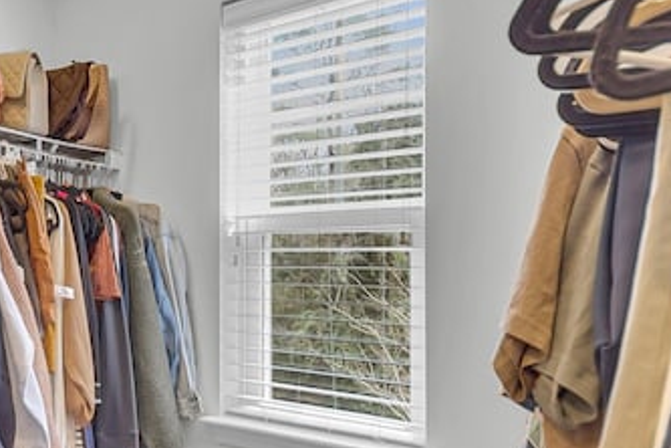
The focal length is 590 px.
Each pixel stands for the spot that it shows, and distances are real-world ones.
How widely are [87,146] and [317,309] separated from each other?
3.10 feet

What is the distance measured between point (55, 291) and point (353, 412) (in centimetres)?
88

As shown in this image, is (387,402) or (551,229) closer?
(551,229)

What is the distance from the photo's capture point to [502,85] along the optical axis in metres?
1.50

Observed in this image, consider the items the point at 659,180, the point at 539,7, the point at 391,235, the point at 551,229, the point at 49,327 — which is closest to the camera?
the point at 659,180

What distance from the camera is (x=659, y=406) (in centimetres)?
46

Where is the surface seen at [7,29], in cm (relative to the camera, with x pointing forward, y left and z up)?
(205, 121, 72)

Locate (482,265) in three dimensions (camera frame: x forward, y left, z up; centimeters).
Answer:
(149, -33, -10)

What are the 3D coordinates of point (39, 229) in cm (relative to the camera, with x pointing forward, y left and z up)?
(141, 76, -1)

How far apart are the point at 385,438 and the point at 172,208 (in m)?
0.98

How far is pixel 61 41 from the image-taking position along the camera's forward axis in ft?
7.29

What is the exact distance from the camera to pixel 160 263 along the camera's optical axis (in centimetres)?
178

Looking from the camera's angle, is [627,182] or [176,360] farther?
[176,360]

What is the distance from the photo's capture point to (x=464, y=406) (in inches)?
57.8

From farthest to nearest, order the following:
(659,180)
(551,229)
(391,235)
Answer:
(391,235) > (551,229) > (659,180)

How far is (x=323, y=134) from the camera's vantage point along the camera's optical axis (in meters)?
1.75

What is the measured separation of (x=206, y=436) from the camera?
1752 mm

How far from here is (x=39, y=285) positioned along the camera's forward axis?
139 cm

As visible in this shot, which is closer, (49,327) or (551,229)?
(551,229)

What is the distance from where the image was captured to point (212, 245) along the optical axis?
1.83 m

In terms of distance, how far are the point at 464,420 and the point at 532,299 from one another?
812 millimetres

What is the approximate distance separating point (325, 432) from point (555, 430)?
101 centimetres

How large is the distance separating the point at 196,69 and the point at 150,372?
0.97m
